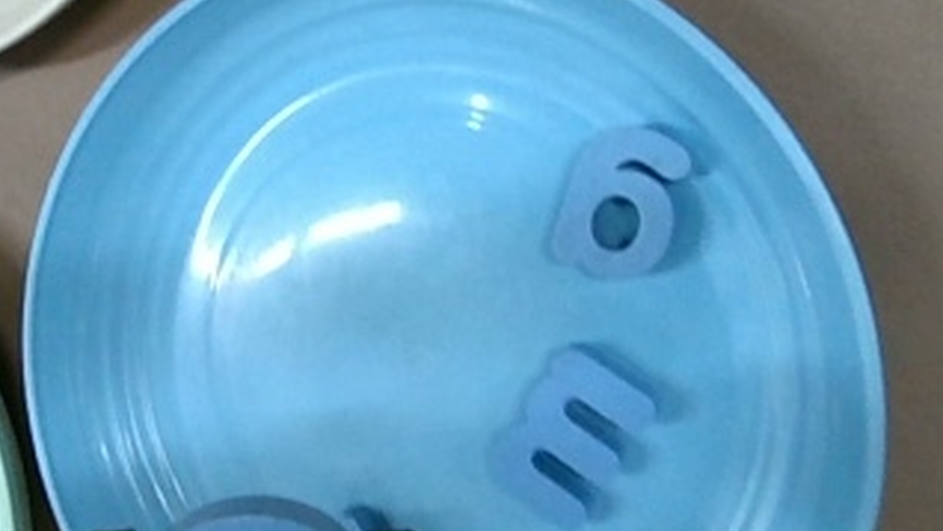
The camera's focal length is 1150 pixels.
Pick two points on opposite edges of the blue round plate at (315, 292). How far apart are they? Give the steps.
Real size ≈ 18.6 cm
Edges: (64, 158), (881, 443)
Apparent size = √((881 − 64)² + (443 − 158)²) = 865 px
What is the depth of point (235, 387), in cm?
28.6
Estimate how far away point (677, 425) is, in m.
0.240
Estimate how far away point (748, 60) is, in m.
0.238
